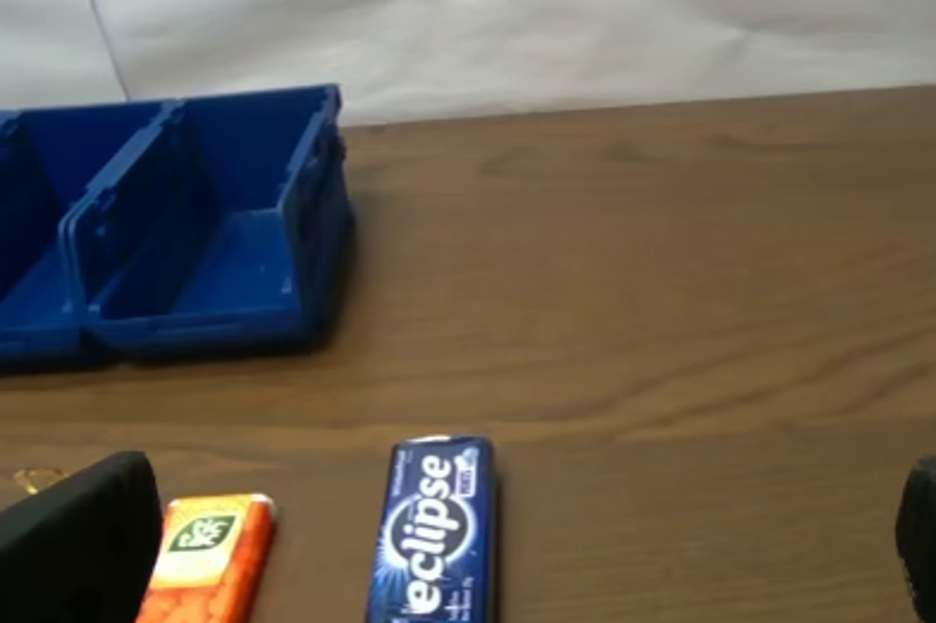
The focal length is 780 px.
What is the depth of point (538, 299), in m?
0.412
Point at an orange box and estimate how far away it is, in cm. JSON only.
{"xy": [218, 528], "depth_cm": 27.6}
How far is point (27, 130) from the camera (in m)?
0.459
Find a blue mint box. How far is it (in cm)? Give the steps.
Position in the image: (435, 543)
Edge pixels: (378, 538), (495, 538)
Size in the image = 495 - 378 = 117 px
Actual size ~ 3.9 cm
Depth = focal length * actual size / size in the image = 780 * 3.9 / 117 = 26.0 cm
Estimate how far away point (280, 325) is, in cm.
35.9
